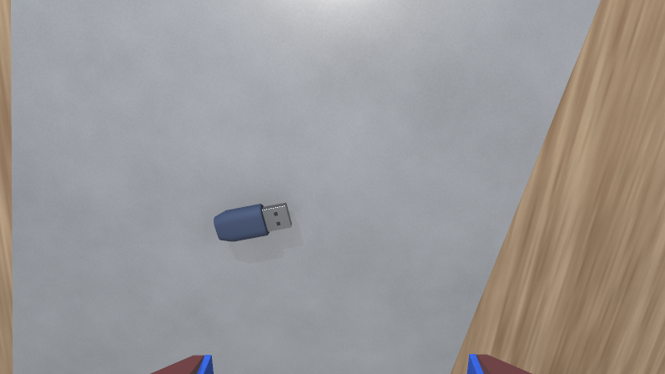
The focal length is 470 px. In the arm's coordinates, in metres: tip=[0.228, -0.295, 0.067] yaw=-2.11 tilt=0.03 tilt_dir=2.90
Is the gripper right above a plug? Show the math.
Plug: at (251, 221)
Going straight down, the gripper lands at: (340, 196)
Offset right in the picture ≈ -0.044 m
Offset up in the picture ≈ -0.009 m
Picture right, in the arm's axes = (cos(yaw), sin(yaw)) = (cos(-2.11), sin(-2.11)) = (-0.513, -0.858)
Picture up, in the arm's axes = (-sin(yaw), cos(yaw)) = (0.858, -0.513)
Move = offset right * picture right + offset up * picture up = -0.044 * (-0.513, -0.858) + (-0.009) * (0.858, -0.513) = (0.015, 0.042) m
New position = tip + move = (0.228, -0.295) + (0.015, 0.042) = (0.243, -0.253) m
Distance to move = sqrt(0.015^2 + 0.042^2) = 0.045 m
Lined up (within 0.02 m)? 0.045 >= 0.02, so no
